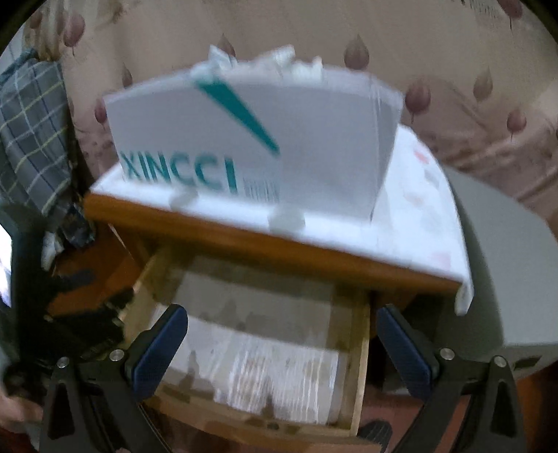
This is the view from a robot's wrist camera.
Relative to the camera, the spot at pixel 98,252 sits at a depth of 74 centimeters.
Looking at the spot at pixel 387,337 and the spot at pixel 398,164, the one further back is the spot at pixel 398,164.
From the lens, the spot at pixel 296,367 is about 29 centimeters away.
Measured point to point, the spot at pixel 300,335 and the spot at pixel 398,164 are 30 centimeters apart.
Between the spot at pixel 300,335 and the spot at pixel 365,342, the greater distance from the camera belongs to the spot at pixel 300,335.
Going straight from the spot at pixel 365,342 to the spot at pixel 296,367 covers 11 centimeters.
